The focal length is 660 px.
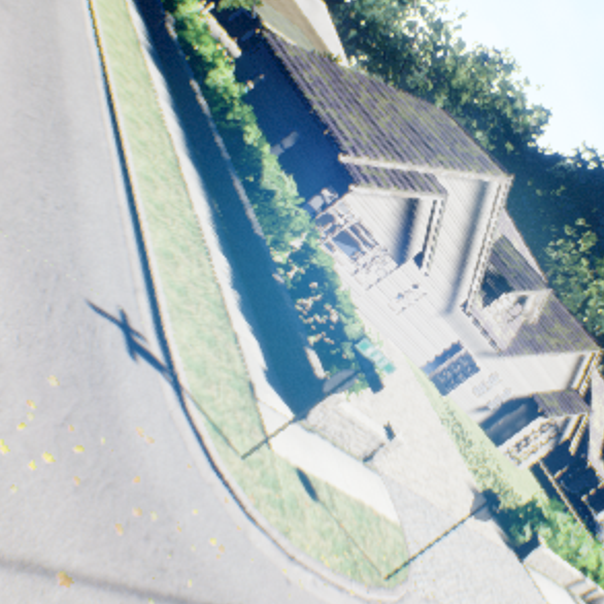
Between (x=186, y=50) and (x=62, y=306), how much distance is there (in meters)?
21.2

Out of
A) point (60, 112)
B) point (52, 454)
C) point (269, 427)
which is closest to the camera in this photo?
point (52, 454)

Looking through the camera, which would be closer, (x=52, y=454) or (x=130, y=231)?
(x=52, y=454)

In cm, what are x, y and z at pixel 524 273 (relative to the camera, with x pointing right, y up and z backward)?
(1043, 136, -2934)

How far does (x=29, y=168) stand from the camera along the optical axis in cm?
1064

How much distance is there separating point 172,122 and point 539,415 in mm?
24775

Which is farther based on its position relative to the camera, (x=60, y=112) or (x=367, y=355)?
(x=60, y=112)

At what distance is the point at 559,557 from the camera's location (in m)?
23.4

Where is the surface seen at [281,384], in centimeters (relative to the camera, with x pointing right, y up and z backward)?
(-26, -153, -1330)

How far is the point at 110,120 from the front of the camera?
50.6 feet

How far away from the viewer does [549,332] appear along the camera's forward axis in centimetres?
3335

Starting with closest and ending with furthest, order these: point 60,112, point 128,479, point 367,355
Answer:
point 128,479, point 367,355, point 60,112

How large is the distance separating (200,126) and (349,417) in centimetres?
1132

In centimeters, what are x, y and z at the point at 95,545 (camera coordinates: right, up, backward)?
(-176, -216, -677)

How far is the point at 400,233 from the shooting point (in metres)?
22.8

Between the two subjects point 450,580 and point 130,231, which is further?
point 450,580

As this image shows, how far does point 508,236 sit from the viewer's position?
32.5 m

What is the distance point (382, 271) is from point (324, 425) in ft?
42.1

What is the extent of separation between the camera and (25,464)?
6721 mm

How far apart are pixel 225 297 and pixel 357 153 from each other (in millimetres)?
9232

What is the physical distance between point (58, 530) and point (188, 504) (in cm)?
204

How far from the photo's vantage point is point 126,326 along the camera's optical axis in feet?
32.7

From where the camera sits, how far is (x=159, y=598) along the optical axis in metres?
6.99
